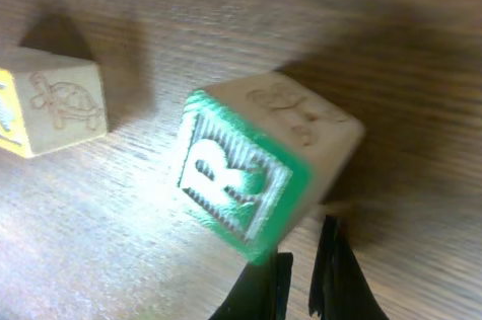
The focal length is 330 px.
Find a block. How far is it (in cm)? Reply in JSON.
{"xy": [268, 140], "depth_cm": 6.3}
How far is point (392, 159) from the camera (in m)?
0.082
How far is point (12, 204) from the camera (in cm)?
20.9
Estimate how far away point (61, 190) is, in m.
0.171
